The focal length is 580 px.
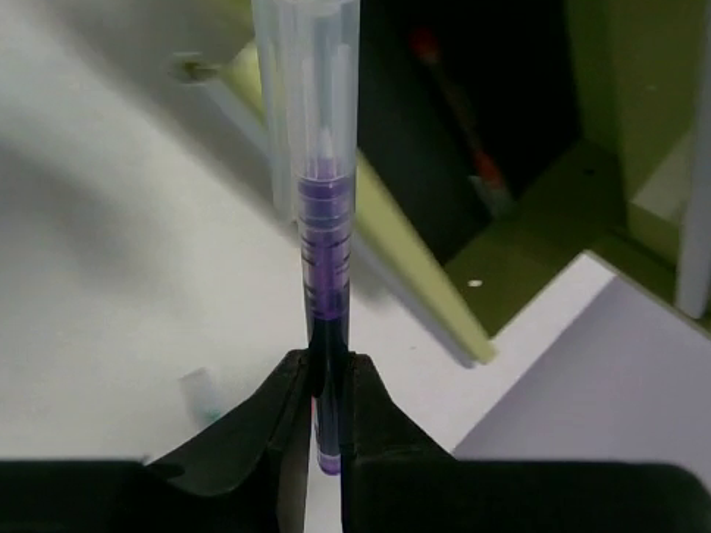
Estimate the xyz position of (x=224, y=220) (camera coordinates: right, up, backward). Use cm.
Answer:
(-5.5, 1.9, -24.4)

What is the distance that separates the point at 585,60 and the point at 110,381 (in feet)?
0.865

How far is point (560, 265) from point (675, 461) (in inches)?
15.93

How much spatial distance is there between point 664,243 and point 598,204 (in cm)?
5.1

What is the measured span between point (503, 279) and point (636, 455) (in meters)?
0.405

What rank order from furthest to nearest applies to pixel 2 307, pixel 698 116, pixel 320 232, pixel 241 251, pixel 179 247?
1. pixel 241 251
2. pixel 179 247
3. pixel 2 307
4. pixel 698 116
5. pixel 320 232

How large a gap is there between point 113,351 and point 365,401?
17.8 centimetres

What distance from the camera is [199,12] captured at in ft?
0.616

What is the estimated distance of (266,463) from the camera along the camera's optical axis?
0.076 meters

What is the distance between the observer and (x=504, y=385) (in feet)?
2.037

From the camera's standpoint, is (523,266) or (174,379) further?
(523,266)

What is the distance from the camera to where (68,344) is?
9.04 inches

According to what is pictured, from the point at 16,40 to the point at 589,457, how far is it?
64.5 cm

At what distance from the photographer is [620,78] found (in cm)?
19.5

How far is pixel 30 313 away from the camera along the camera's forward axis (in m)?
0.211

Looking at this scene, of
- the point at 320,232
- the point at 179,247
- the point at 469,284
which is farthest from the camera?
the point at 469,284

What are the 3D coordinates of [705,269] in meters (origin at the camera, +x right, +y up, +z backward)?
(0.137, -0.001, -0.225)

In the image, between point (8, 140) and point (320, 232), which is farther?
point (8, 140)

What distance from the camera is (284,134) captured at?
10.0 centimetres

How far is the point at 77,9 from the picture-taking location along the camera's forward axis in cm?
16.5

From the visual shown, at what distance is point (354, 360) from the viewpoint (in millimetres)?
133

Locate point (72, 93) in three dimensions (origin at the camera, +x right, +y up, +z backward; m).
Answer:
(-0.086, 0.053, -0.177)

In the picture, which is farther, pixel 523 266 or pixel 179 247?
pixel 523 266
